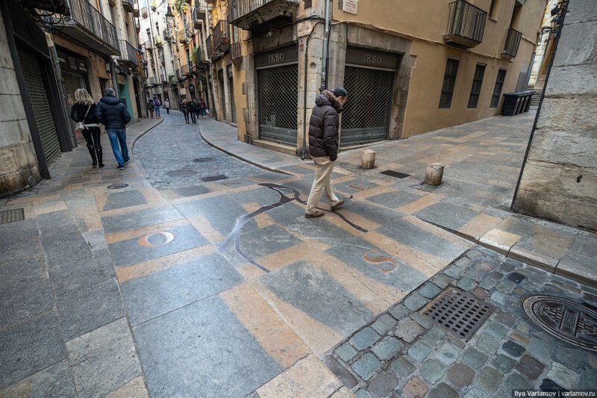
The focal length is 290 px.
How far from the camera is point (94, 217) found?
171 inches

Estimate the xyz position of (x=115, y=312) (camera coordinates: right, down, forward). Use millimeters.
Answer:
(-1597, 989, 2490)

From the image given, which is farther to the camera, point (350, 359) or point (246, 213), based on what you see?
point (246, 213)

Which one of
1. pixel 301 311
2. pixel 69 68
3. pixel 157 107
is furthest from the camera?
pixel 157 107

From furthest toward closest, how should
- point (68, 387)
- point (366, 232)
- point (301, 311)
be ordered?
1. point (366, 232)
2. point (301, 311)
3. point (68, 387)

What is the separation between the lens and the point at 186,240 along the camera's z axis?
377 centimetres

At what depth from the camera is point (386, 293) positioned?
2867 millimetres

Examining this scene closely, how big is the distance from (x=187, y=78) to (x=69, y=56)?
23902 millimetres

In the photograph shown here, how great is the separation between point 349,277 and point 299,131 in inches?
257

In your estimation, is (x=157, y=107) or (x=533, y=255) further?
(x=157, y=107)

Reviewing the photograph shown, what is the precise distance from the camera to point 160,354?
2127 millimetres

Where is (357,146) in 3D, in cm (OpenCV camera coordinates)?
(202, -180, 987)

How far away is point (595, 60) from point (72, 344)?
651 cm

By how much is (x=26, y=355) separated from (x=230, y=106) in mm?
19728

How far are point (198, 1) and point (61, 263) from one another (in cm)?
2433

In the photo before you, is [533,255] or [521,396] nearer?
[521,396]

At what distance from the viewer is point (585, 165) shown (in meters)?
4.00

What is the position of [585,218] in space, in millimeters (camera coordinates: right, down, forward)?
(4119, 279, 4102)

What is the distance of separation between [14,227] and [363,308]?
4766 mm

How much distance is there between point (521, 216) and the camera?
15.0ft

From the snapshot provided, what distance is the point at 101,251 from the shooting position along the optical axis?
11.3ft

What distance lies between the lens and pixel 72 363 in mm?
2023

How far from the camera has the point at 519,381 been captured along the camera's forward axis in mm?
2012
